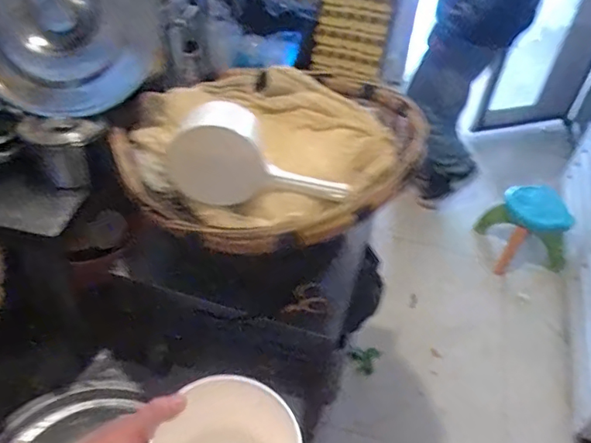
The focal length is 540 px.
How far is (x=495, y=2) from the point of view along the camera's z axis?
159.5 cm

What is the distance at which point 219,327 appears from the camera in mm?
1132

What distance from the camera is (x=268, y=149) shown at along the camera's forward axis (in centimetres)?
103.6

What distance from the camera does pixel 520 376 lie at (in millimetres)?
1686

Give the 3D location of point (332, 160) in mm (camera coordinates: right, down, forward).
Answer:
(68, -111, 989)

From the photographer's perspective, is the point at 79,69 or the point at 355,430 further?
the point at 355,430

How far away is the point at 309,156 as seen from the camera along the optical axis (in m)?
1.01

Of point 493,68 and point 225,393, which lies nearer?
point 225,393

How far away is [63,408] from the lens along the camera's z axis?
1018 millimetres

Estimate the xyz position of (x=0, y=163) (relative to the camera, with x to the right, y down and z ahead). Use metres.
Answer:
(-0.502, -0.099, 0.915)

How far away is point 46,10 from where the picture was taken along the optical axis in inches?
39.79

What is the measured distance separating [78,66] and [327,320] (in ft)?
2.52

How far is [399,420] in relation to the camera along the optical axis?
1.56 metres

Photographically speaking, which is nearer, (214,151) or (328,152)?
(214,151)

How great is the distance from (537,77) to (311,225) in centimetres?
213.3

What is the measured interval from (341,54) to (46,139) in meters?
1.60

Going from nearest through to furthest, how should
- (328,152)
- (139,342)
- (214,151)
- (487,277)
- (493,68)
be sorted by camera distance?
(214,151) → (328,152) → (139,342) → (487,277) → (493,68)

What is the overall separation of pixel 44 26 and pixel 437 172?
1.42 metres

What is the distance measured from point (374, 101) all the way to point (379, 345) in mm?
866

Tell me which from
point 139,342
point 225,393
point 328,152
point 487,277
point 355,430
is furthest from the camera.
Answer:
point 487,277

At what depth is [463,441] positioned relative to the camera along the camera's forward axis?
1.53 m

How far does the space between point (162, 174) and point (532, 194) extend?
1397 mm

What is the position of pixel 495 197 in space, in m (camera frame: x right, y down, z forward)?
(0.831, -0.098, 2.255)
